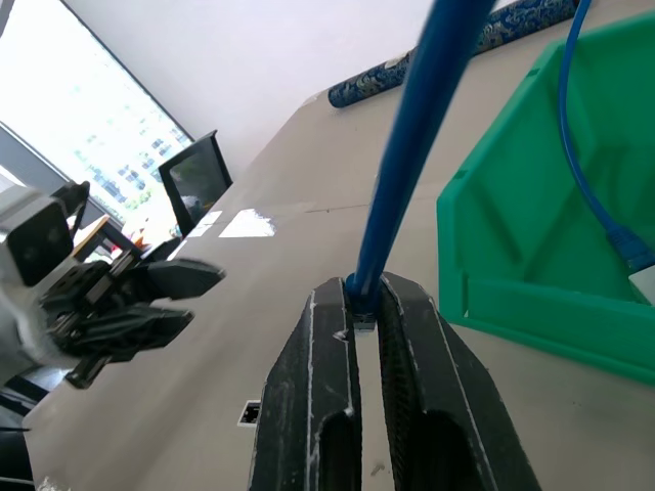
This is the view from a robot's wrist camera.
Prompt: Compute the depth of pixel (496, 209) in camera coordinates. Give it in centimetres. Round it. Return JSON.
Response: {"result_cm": 20}

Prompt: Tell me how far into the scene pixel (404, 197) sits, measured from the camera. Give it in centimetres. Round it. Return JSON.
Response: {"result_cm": 7}

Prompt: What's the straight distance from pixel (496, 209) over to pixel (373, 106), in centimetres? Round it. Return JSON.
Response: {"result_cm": 44}

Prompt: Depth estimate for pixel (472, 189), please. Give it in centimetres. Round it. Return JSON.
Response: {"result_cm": 19}

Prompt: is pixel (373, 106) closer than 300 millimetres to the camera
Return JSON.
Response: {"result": false}

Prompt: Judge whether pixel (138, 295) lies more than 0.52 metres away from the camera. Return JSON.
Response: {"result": false}

